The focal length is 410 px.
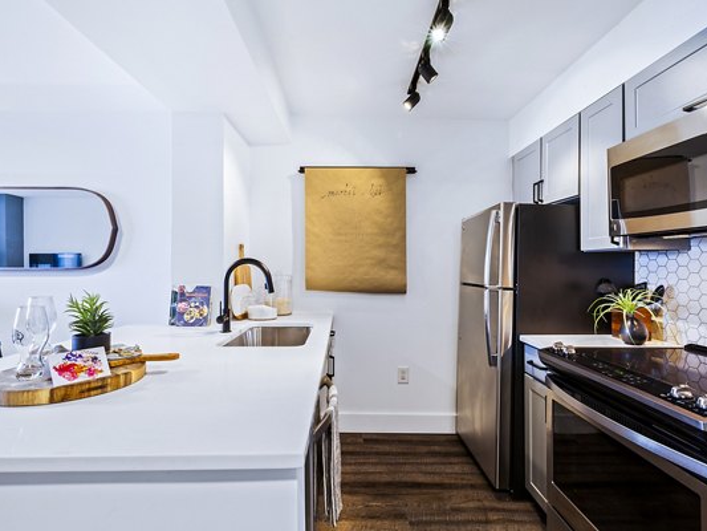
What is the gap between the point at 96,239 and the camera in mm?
2565

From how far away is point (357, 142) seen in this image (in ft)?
9.90

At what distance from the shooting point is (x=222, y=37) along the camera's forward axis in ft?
5.24

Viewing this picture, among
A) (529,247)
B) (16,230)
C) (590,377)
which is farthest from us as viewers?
(16,230)

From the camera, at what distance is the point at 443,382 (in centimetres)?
303

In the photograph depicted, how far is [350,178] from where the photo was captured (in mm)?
2953

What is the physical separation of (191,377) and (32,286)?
6.77 ft

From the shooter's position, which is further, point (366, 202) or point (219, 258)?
point (366, 202)

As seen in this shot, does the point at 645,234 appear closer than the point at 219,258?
Yes

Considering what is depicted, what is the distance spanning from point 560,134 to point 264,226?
1.99 meters

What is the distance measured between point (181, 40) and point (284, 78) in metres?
0.88

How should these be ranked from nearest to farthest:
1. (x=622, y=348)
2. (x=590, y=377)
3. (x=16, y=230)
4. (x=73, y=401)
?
(x=73, y=401)
(x=590, y=377)
(x=622, y=348)
(x=16, y=230)

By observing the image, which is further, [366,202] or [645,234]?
[366,202]

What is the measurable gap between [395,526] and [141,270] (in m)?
2.05

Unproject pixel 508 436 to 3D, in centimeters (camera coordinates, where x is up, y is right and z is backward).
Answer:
(-89, 81, -216)

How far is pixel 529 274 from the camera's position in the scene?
2.14 metres

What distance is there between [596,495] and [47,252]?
3104 millimetres

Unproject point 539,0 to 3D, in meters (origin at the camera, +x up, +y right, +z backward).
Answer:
(1.08, 0.76, -1.70)

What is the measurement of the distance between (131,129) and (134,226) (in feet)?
1.97

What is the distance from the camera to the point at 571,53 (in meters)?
2.13

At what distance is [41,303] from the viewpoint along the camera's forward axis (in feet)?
3.70

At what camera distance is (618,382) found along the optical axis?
4.36 feet

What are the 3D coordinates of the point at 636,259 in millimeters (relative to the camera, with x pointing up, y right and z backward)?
(31, 1499, -2206)
